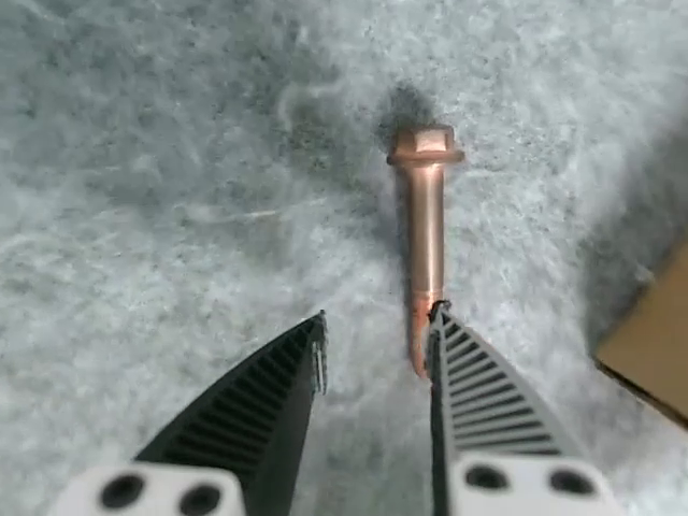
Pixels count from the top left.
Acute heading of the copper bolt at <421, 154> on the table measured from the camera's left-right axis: 87 deg
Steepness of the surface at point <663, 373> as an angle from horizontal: 90 deg
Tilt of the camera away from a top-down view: 16 deg
